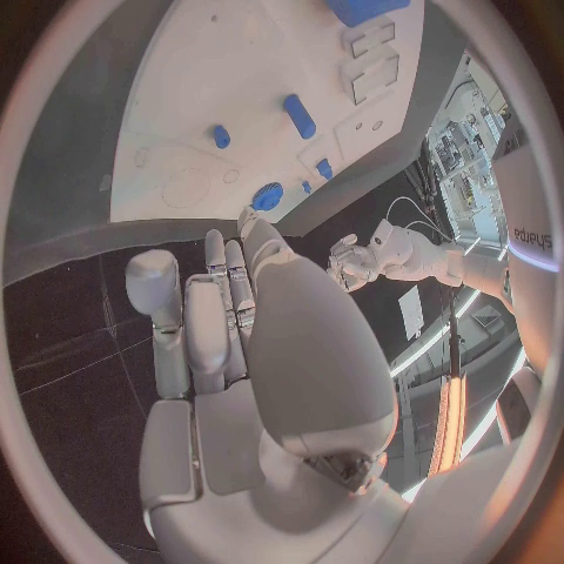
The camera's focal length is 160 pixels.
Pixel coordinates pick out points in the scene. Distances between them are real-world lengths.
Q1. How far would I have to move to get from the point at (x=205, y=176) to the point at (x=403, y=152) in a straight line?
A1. 58.9 centimetres

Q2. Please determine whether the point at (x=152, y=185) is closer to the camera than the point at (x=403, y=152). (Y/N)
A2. Y

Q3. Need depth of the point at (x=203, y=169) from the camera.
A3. 16.3 centimetres

